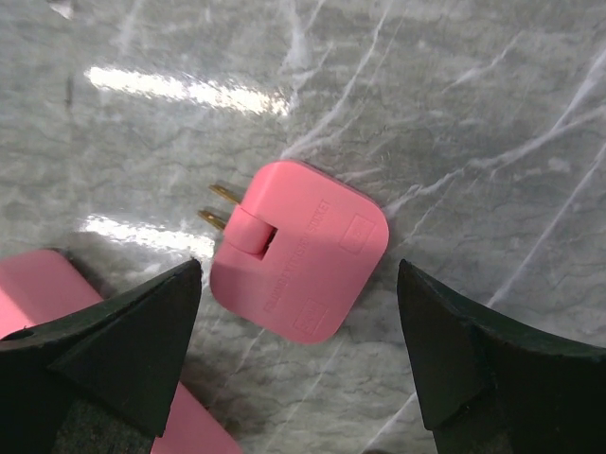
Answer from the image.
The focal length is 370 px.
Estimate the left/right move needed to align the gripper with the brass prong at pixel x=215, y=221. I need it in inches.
left by 1.3 in
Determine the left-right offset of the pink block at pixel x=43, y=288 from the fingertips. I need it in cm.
left by 9.9 cm
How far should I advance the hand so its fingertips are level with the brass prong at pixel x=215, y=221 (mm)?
around 19 mm
